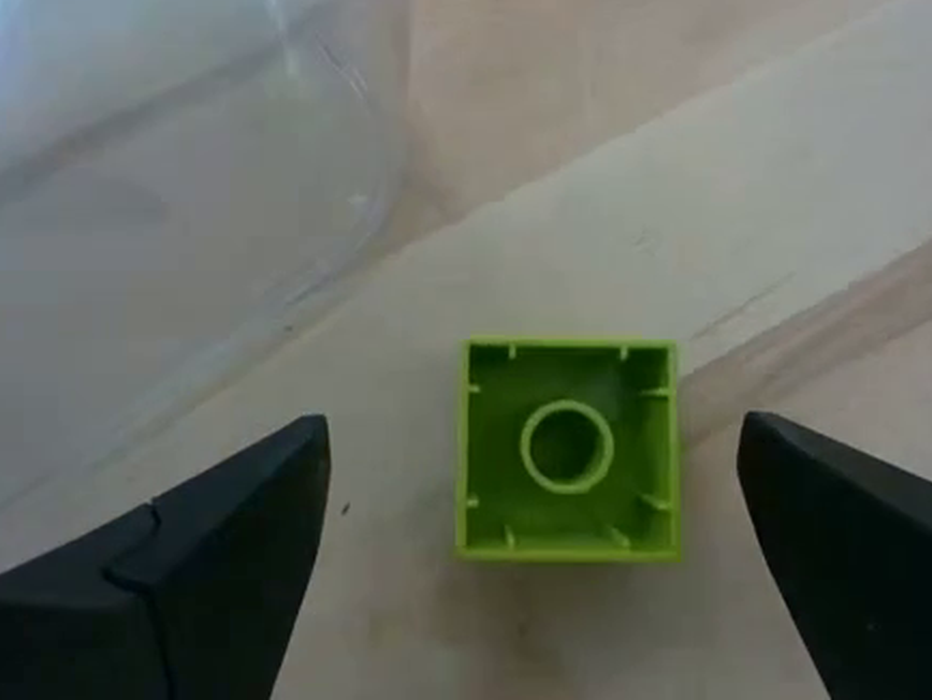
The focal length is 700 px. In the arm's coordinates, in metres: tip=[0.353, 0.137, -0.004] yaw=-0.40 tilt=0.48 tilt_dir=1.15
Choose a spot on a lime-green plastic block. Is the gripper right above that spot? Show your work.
Lime-green plastic block: pixel (568, 482)
Where the gripper would land: (540, 441)
Error right in the image ≈ 0.004 m
Error up in the image ≈ -0.006 m
Image right, in the arm's axes = (cos(yaw), sin(yaw)) = (cos(-0.40), sin(-0.40)) = (0.921, -0.389)
Image up, in the arm's axes = (-sin(yaw), cos(yaw)) = (0.389, 0.921)
Move = error right × image right + error up × image up = 0.004 × (0.921, -0.389) + (-0.006) × (0.389, 0.921) = (0.001, -0.007) m
Target = tip + move = (0.353, 0.137) + (0.001, -0.007) = (0.354, 0.130) m
Length of the move = √(0.001² + (-0.007)²) = 0.007 m
Lined up (within 0.02 m)? 0.007 < 0.02, so yes
